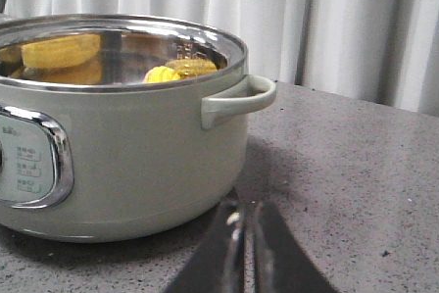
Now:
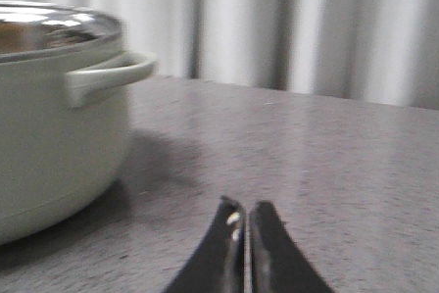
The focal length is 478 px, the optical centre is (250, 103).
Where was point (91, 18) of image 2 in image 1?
[219, 37]
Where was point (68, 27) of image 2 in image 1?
[198, 43]
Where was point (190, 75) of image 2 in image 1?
[296, 81]
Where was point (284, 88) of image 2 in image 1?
[390, 103]
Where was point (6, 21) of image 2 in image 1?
[146, 32]
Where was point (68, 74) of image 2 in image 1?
[201, 101]
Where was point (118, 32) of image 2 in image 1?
[243, 58]
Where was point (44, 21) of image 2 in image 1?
[178, 35]
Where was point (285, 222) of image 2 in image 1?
[386, 253]
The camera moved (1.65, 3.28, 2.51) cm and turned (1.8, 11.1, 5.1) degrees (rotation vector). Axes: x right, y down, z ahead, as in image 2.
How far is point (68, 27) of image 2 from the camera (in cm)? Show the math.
Same point in image 1: (198, 43)
Lens distortion: small
Without the rotation = (198, 43) rotated by (-1.8, -11.1, -5.1) degrees = (97, 65)
Disparity in y = 65 - 27 = 38 px
Pixels from centre = 65 - 103 = -38 px
Depth = (focal length * move down - pixels from centre * move ahead) / disparity = (478 * 3.28 - (-38) * 2.51) / 38 = (1567.84 - (-95.38)) / 38 = 1663.22 / 38 = 43.8 cm
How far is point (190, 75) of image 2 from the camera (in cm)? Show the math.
Same point in image 1: (296, 81)
Lens distortion: small
Without the rotation = (296, 81) rotated by (-1.8, -11.1, -5.1) degrees = (202, 96)
Disparity in y = 96 - 75 = 21 px
Pixels from centre = 96 - 103 = -7 px
Depth = (focal length * move down - pixels from centre * move ahead) / disparity = (478 * 3.28 - (-7) * 2.51) / 21 = (1567.84 - (-17.57)) / 21 = 1585.41 / 21 = 75.5 cm
